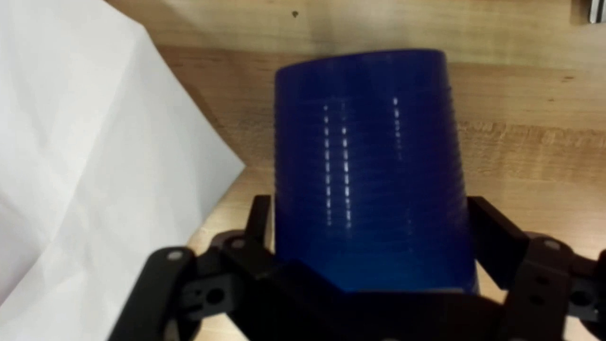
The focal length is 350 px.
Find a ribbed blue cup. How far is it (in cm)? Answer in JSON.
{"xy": [373, 219], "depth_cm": 11.8}
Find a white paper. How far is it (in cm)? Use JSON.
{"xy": [120, 167], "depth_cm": 18.5}
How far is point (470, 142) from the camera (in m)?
0.169
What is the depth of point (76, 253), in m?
0.204
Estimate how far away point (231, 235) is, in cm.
12.0
